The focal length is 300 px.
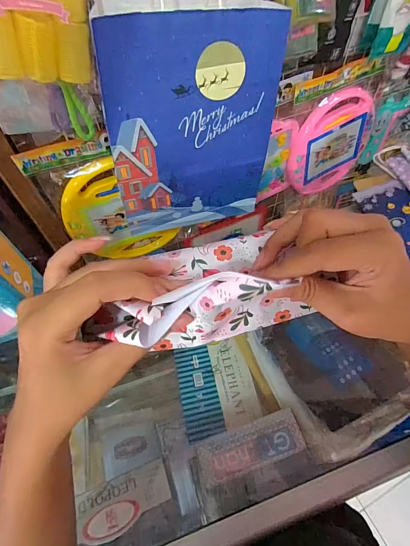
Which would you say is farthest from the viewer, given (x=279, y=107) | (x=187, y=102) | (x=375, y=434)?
(x=279, y=107)

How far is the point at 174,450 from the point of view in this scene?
2.236 ft

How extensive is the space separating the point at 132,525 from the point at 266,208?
800 millimetres

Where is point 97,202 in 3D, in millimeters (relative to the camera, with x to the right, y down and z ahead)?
(-225, -148, 623)

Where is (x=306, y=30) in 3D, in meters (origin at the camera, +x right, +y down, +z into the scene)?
(0.168, -0.403, 0.484)

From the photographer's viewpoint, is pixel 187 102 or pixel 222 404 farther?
pixel 222 404

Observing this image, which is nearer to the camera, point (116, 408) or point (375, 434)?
point (375, 434)

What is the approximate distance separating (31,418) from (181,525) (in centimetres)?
36.8

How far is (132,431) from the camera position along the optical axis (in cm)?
71.7

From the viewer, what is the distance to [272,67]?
41.3 centimetres

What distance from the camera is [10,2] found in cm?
30.8

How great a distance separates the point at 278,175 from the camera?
31.86 inches

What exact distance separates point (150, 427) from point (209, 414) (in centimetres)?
23.4

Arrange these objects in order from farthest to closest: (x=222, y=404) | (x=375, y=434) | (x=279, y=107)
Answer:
(x=279, y=107), (x=222, y=404), (x=375, y=434)

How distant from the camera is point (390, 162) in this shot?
1.847 feet

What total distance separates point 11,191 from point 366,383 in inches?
28.55

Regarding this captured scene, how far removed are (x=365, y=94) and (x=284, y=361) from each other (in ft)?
2.264

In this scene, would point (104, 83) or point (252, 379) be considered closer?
point (104, 83)

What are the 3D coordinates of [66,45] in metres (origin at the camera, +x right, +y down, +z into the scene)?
(-0.169, -0.278, 0.360)

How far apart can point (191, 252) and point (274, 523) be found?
308 millimetres

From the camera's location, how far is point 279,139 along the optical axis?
710 millimetres

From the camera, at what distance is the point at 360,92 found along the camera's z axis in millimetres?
727

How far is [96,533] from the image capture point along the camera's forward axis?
0.399 meters
